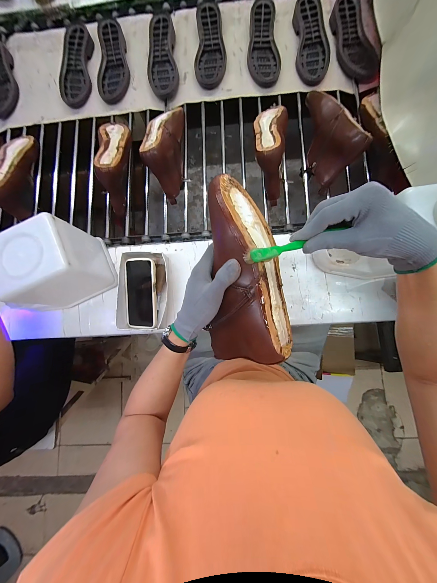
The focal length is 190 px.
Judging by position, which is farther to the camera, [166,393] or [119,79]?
[119,79]

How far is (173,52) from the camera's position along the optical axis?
630mm

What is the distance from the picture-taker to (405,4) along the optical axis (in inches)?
17.24

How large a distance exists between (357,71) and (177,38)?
58.1 cm

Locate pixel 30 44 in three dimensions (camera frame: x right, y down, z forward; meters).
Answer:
(-0.664, -0.872, 0.676)

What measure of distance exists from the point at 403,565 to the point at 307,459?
72 mm

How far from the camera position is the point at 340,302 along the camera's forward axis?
18.49 inches

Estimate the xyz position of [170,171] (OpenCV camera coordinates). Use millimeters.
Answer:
(-130, -327, 524)

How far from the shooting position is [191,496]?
160mm

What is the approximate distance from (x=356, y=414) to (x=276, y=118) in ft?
5.03

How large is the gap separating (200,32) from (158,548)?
1102mm

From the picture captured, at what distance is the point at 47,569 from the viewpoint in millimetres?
131

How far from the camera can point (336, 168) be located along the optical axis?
49.5 centimetres

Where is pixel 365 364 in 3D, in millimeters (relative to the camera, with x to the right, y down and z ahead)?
(936, 465, 1223)

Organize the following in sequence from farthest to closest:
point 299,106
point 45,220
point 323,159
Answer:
point 299,106 → point 323,159 → point 45,220

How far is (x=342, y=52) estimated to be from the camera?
57.8 centimetres

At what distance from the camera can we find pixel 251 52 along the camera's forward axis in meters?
0.59

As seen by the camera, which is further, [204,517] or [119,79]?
[119,79]

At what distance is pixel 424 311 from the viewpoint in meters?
0.23

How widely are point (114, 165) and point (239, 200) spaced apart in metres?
0.42

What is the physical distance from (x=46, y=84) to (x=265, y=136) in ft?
2.60

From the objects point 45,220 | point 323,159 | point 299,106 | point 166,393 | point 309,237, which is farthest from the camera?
point 299,106

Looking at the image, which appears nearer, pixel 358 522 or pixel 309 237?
pixel 358 522
